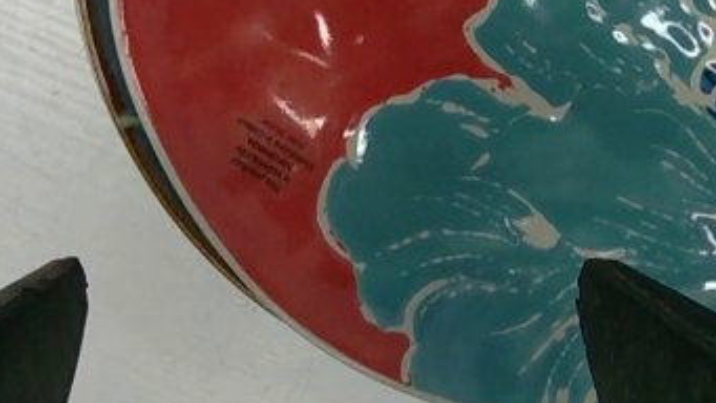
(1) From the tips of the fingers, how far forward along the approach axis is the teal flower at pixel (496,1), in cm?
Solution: approximately 7.2 cm
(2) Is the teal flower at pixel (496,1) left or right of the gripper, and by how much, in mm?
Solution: right: 39 mm
